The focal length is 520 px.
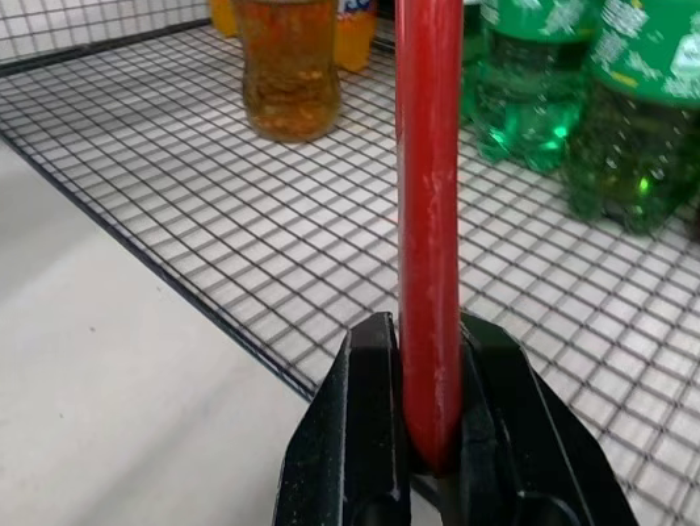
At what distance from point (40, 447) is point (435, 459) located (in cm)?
13.5

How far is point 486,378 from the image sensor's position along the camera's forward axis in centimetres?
7.1

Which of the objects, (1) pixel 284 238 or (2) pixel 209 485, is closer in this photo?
(2) pixel 209 485

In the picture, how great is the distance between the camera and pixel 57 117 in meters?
0.305

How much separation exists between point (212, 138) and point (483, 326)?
24.2cm

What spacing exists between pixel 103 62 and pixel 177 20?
3.38 inches

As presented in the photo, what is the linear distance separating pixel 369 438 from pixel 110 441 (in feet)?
0.397

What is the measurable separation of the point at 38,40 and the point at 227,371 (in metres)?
0.346

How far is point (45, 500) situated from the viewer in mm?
139

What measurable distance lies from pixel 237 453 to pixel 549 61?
20.9 centimetres

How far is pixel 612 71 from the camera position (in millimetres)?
198

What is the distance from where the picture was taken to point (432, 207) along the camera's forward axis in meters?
0.061

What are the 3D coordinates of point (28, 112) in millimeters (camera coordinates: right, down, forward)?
(-189, -88, 308)

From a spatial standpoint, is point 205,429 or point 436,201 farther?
point 205,429

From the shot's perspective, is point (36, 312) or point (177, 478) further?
point (36, 312)

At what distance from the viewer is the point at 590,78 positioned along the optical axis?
0.213 m

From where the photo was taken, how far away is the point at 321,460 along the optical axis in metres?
0.061

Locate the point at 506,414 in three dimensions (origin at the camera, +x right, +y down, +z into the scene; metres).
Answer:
(0.020, 0.019, 0.065)

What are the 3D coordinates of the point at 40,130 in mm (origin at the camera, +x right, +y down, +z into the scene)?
(-172, -73, 292)

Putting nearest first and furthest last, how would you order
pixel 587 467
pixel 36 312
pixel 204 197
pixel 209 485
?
pixel 587 467 < pixel 209 485 < pixel 36 312 < pixel 204 197

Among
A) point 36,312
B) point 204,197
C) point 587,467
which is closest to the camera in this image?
point 587,467

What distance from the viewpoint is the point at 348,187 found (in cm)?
25.7

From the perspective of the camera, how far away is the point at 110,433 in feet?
0.506
